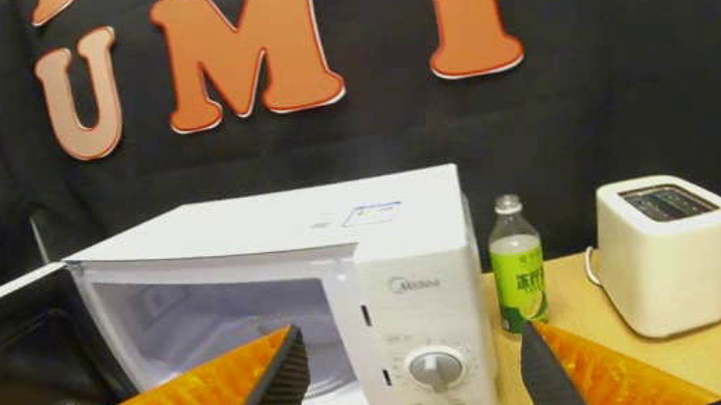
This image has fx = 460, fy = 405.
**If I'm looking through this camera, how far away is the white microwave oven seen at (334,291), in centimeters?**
31.0

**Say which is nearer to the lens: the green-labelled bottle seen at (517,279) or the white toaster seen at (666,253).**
white toaster

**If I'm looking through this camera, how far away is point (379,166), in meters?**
0.728

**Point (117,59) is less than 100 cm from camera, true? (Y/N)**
Y

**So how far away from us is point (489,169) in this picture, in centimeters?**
69.7

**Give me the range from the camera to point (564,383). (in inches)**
4.3

